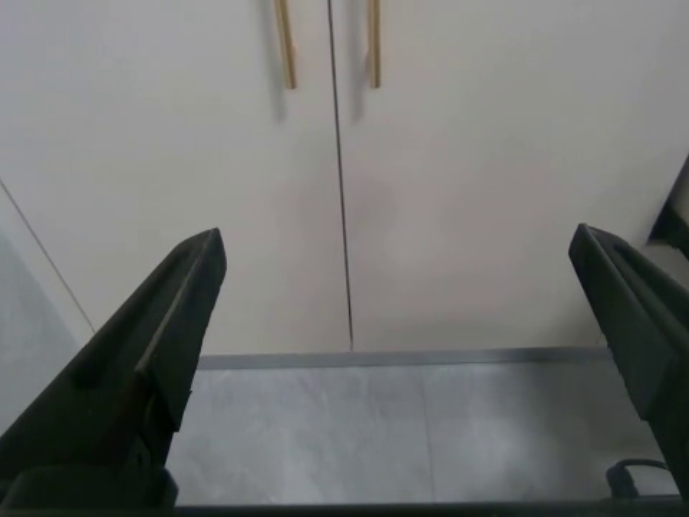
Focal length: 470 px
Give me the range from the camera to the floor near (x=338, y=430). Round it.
Close to 79 cm.
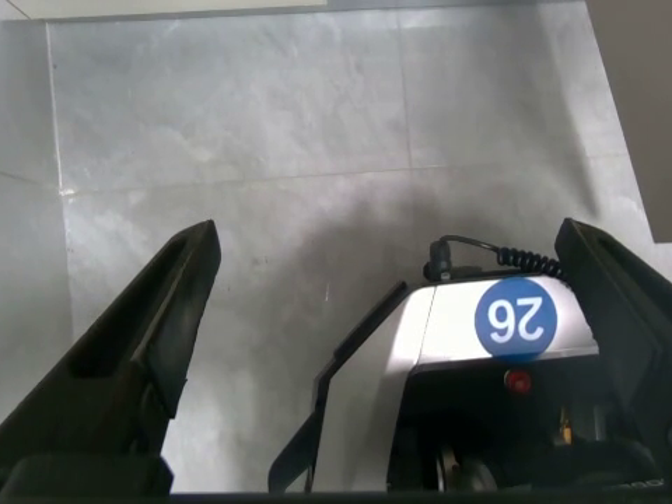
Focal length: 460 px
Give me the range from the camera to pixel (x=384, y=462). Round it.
Close to 51 cm.
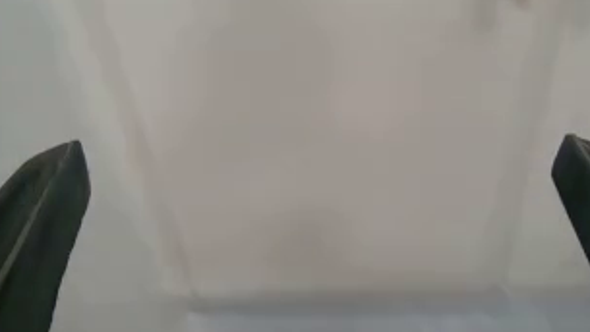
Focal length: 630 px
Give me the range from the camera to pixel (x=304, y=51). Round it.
Close to 57 cm.
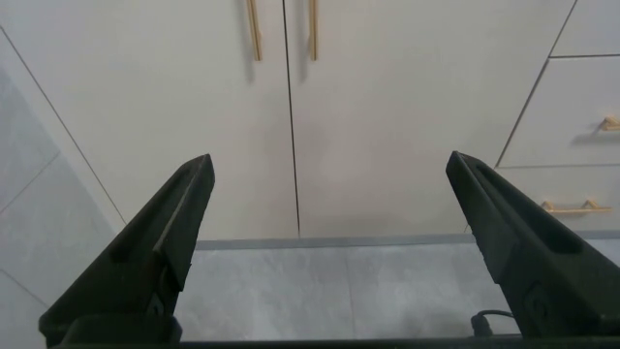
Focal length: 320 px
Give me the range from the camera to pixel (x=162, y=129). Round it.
Close to 55 cm.
